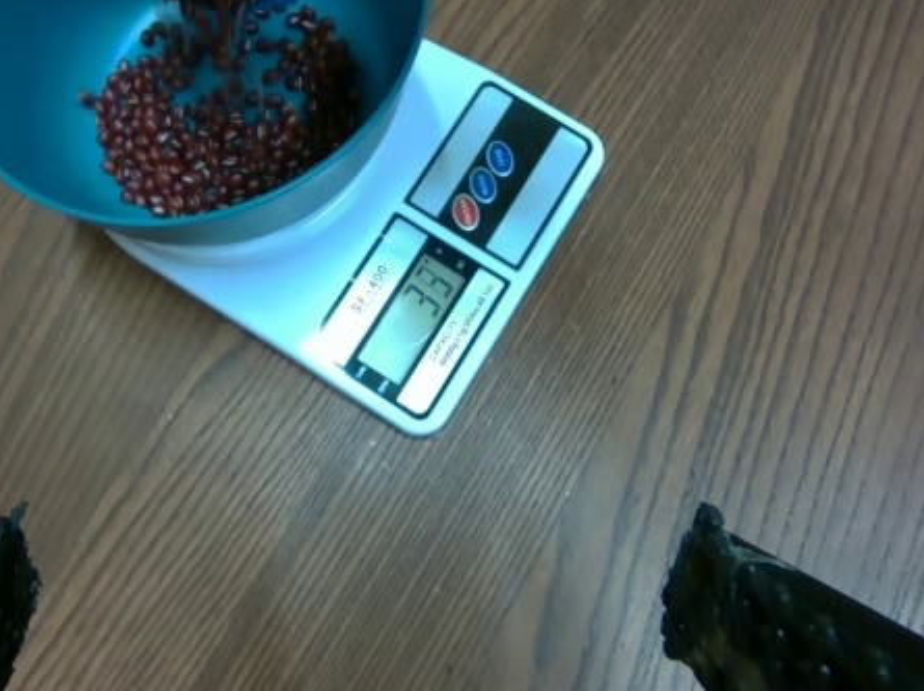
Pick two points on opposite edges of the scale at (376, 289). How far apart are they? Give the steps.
Actual span ≈ 15.2 cm
Edges: (269, 343), (454, 53)
Span in the image = sqrt((454 - 269)^2 + (343 - 53)^2) = 344 px
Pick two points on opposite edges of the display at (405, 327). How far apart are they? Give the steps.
Actual span ≈ 5.1 cm
Edges: (378, 370), (445, 265)
Span in the image = sqrt((445 - 378)^2 + (370 - 265)^2) = 125 px
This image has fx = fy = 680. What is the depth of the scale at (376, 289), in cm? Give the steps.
Distance from the camera = focal length * actual span / span in the image = 680 * 15.2 / 344 = 30.0 cm
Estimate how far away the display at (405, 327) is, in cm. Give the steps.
Distance from the camera = focal length * actual span / span in the image = 680 * 5.1 / 125 = 27.7 cm
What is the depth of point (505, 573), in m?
0.263
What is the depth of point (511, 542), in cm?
26.6
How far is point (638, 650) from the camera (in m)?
0.253
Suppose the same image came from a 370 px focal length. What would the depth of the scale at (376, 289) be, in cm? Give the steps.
Distance from the camera = focal length * actual span / span in the image = 370 * 15.2 / 344 = 16.3 cm
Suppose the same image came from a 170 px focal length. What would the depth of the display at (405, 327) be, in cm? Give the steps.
Distance from the camera = focal length * actual span / span in the image = 170 * 5.1 / 125 = 6.9 cm
